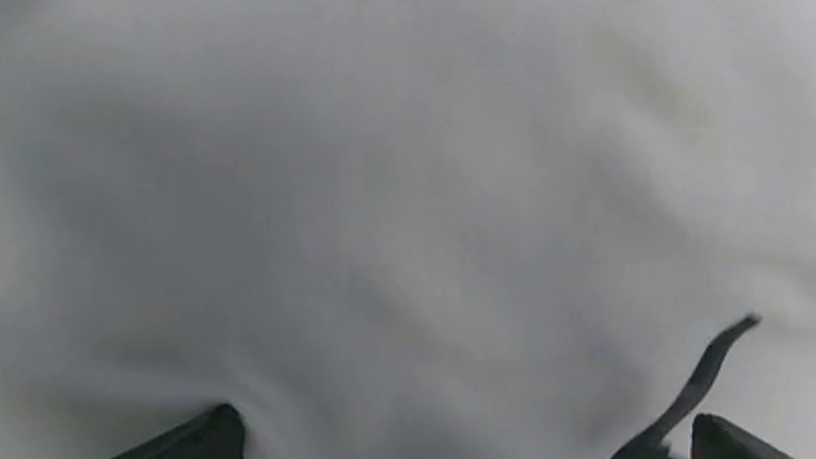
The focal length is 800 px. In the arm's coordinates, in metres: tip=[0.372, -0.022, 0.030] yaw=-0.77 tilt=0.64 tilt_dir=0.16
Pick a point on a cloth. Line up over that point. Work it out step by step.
Cloth: pixel (396, 147)
Spot straight below the gripper: (426, 387)
Gap right in the image ≈ -0.005 m
Gap up in the image ≈ 0.050 m
Image right, in the arm's axes = (cos(yaw), sin(yaw)) = (cos(-0.77), sin(-0.77)) = (0.718, -0.696)
Image up, in the arm's axes = (-sin(yaw), cos(yaw)) = (0.696, 0.718)
Move = gap right * image right + gap up * image up = -0.005 * (0.718, -0.696) + 0.050 * (0.696, 0.718) = (0.031, 0.039) m
Goal = tip + move = (0.372, -0.022) + (0.031, 0.039) = (0.403, 0.017) m
Distance to move = sqrt(0.031^2 + 0.039^2) = 0.050 m
Lined up already (within 0.02 m)? 0.050 >= 0.02, so no
